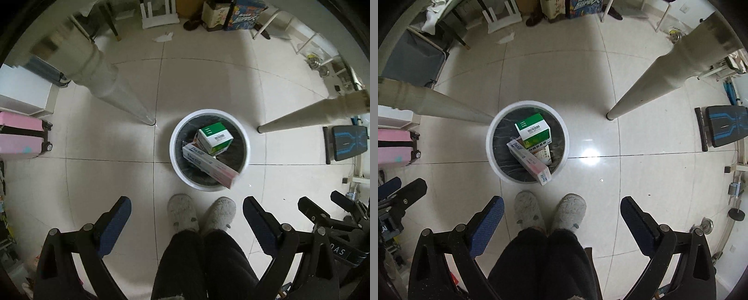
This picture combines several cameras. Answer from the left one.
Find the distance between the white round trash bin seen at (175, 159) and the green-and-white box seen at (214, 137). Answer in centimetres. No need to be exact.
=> 14 cm
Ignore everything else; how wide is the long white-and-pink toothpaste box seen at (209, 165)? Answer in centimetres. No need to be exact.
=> 5 cm
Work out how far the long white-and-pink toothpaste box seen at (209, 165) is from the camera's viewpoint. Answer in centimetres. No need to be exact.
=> 41 cm
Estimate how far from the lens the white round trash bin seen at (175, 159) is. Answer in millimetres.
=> 415 mm
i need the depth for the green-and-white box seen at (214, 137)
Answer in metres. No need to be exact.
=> 0.42 m
